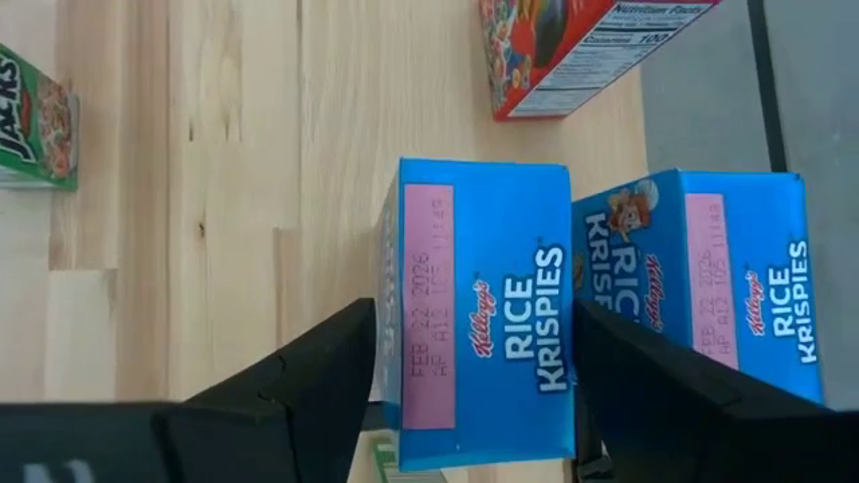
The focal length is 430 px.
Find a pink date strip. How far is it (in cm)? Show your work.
Pixel: (427, 199)
Endpoints: (429, 185), (429, 428)
Size in the image = 428 - 185 = 243 px
True size ≈ 5.4 cm
Distance = focal length · true size / size in the image = 430 · 5.4 / 243 = 9.6 cm
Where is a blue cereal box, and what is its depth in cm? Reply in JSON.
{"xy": [475, 227], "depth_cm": 10.0}
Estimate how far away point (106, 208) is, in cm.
32.3
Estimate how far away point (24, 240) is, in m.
0.310
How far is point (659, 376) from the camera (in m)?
0.069
